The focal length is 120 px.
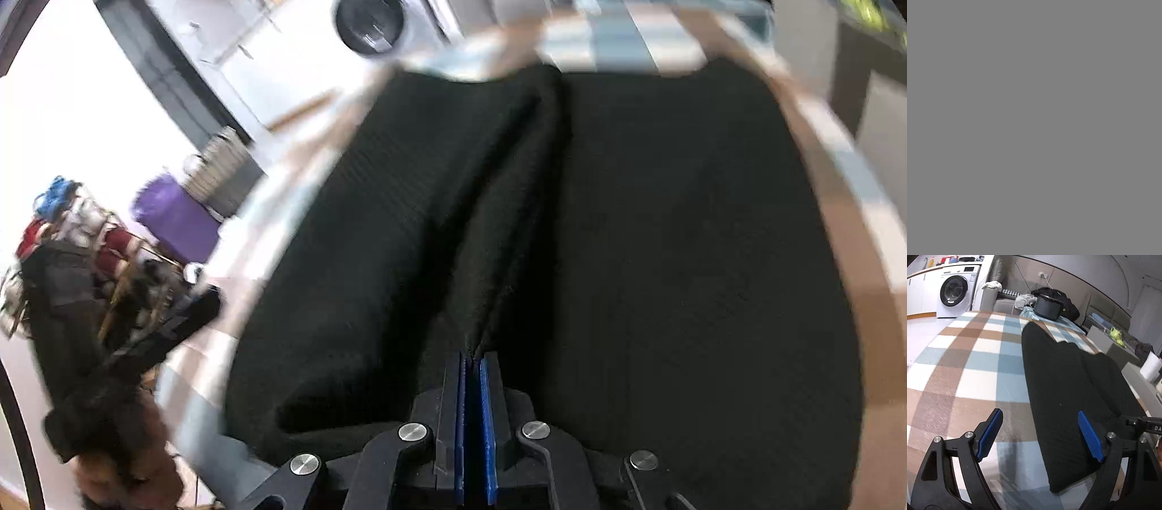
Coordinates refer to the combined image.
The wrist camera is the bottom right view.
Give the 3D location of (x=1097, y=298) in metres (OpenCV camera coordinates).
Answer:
(1.849, -2.493, 2.607)

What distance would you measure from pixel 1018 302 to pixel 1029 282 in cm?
103.8

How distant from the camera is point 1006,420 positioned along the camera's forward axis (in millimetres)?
189

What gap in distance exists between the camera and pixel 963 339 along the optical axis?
12.53 inches

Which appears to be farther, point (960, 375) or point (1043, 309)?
point (1043, 309)

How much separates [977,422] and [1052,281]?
10.651ft

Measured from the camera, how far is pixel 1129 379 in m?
0.535

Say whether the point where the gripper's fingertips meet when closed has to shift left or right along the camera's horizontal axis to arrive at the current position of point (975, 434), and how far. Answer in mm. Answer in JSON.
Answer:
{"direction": "left", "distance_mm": 52}

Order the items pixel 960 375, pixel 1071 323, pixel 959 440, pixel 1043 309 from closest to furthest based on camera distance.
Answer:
pixel 959 440 → pixel 960 375 → pixel 1043 309 → pixel 1071 323

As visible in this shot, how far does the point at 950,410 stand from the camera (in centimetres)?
16.3

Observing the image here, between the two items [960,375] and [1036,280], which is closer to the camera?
[960,375]

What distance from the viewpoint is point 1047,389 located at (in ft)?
0.808

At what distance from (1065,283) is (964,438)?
3.431 m

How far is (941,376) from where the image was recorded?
19.9 cm

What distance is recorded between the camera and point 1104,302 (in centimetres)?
269.0

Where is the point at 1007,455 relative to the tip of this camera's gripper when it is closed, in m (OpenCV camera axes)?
(-0.045, 0.072, 0.016)

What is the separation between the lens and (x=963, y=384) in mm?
208

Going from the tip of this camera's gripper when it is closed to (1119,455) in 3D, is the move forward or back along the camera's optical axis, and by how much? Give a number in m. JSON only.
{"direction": "back", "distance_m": 0.077}

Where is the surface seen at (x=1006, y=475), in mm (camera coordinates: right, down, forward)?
(-39, 125, 125)

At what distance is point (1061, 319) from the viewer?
163.9cm

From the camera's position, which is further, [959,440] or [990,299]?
[990,299]

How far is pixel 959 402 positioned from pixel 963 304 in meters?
2.530

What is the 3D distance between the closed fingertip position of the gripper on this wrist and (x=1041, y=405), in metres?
0.084

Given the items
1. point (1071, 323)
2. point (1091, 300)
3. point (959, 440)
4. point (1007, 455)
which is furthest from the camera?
point (1091, 300)

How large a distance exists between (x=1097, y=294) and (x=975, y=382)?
157.26 inches

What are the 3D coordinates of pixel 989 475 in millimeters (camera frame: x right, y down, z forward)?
(-60, 123, 117)

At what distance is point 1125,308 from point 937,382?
5118mm
